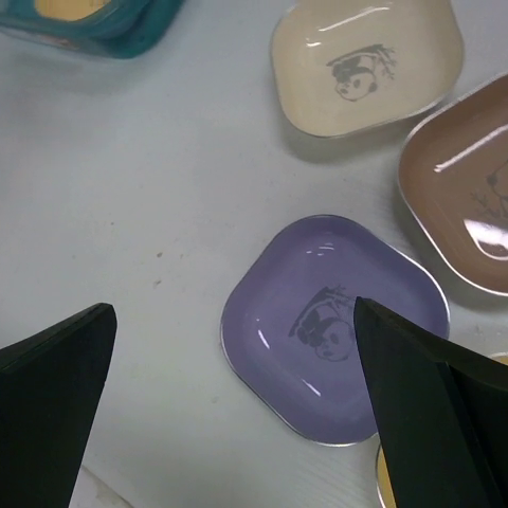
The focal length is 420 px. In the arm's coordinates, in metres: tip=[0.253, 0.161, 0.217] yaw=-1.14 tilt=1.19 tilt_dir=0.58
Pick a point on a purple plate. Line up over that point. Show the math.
Purple plate: at (331, 323)
Spot straight below the gripper: (332, 348)
Offset right in the image: about 0.001 m
Offset up in the image: about 0.018 m
Image right, in the arm's axes = (cos(yaw), sin(yaw)) = (cos(-1.14), sin(-1.14)) = (0.418, -0.909)
Image up, in the arm's axes = (-sin(yaw), cos(yaw)) = (0.909, 0.418)
Move = offset right * image right + offset up * image up = 0.001 * (0.418, -0.909) + 0.018 * (0.909, 0.418) = (0.017, 0.007) m
Target = tip + move = (0.253, 0.161) + (0.017, 0.007) = (0.270, 0.168) m
Length of the move = sqrt(0.017^2 + 0.007^2) = 0.018 m
Lined up before moving (within 0.02 m)? 0.018 < 0.02, so yes
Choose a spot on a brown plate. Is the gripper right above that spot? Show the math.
Brown plate: at (501, 180)
Spot straight below the gripper: (332, 348)
Offset right in the image: about 0.132 m
Offset up in the image: about 0.113 m
Image right, in the arm's axes = (cos(yaw), sin(yaw)) = (cos(-1.14), sin(-1.14)) = (0.418, -0.909)
Image up, in the arm's axes = (-sin(yaw), cos(yaw)) = (0.909, 0.418)
Move = offset right * image right + offset up * image up = 0.132 * (0.418, -0.909) + 0.113 * (0.909, 0.418) = (0.158, -0.073) m
Target = tip + move = (0.253, 0.161) + (0.158, -0.073) = (0.411, 0.088) m
Length of the move = sqrt(0.158^2 + (-0.073)^2) = 0.174 m
Lined up (within 0.02 m)? 0.174 >= 0.02, so no
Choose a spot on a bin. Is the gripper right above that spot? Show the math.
Bin: at (120, 28)
Spot straight below the gripper: (332, 348)
Offset right in the image: about -0.177 m
Offset up in the image: about 0.314 m
Image right, in the arm's axes = (cos(yaw), sin(yaw)) = (cos(-1.14), sin(-1.14)) = (0.418, -0.909)
Image up, in the arm's axes = (-sin(yaw), cos(yaw)) = (0.909, 0.418)
Move = offset right * image right + offset up * image up = -0.177 * (0.418, -0.909) + 0.314 * (0.909, 0.418) = (0.211, 0.292) m
Target = tip + move = (0.253, 0.161) + (0.211, 0.292) = (0.464, 0.453) m
Length of the move = sqrt(0.211^2 + 0.292^2) = 0.360 m
Lined up (within 0.02 m)? 0.360 >= 0.02, so no
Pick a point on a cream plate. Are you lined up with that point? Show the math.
Cream plate: at (368, 64)
Spot straight below the gripper: (332, 348)
Offset right in the image: about 0.050 m
Offset up in the image: about 0.240 m
Image right, in the arm's axes = (cos(yaw), sin(yaw)) = (cos(-1.14), sin(-1.14)) = (0.418, -0.909)
Image up, in the arm's axes = (-sin(yaw), cos(yaw)) = (0.909, 0.418)
Move = offset right * image right + offset up * image up = 0.050 * (0.418, -0.909) + 0.240 * (0.909, 0.418) = (0.239, 0.055) m
Target = tip + move = (0.253, 0.161) + (0.239, 0.055) = (0.492, 0.216) m
Length of the move = sqrt(0.239^2 + 0.055^2) = 0.245 m
Lined up (within 0.02 m)? 0.245 >= 0.02, so no
